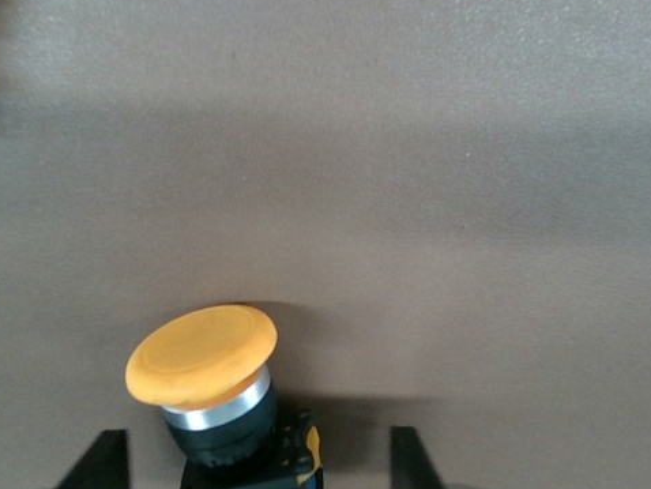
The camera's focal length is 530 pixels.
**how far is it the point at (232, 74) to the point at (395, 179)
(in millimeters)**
Measured in 3D, the distance from the point at (232, 74) to the point at (395, 179) is 50 mm.

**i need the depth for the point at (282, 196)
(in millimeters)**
Looking through the camera, the point at (282, 196) is about 140 mm away.

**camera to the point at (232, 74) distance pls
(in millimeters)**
As far as I can tell, the point at (232, 74) is 131 mm from the camera.

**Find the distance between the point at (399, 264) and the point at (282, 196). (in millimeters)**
Measured in 3D, the distance from the point at (399, 264) to the point at (282, 196) is 37 mm.

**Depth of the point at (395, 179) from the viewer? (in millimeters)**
The point at (395, 179) is at a depth of 140 mm.

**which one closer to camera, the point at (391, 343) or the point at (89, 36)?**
Of the point at (391, 343) and the point at (89, 36), the one in front from the camera's view is the point at (89, 36).

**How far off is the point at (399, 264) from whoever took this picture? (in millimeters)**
In this image, the depth of the point at (399, 264) is roughly 146 mm.

